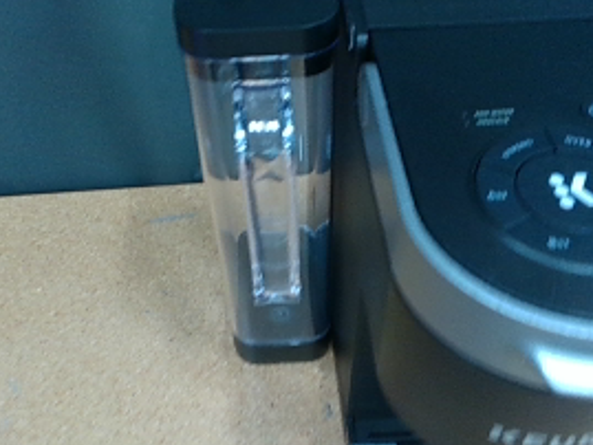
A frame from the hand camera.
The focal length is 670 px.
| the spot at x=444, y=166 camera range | 0.243 meters |
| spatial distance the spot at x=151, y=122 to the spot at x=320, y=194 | 0.278 meters |
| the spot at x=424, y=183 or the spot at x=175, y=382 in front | the spot at x=424, y=183 |
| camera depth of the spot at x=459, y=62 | 0.284 meters |
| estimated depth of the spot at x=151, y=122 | 0.623 meters |
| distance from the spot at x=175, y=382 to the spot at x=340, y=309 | 0.154 meters |
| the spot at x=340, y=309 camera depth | 0.455 meters |
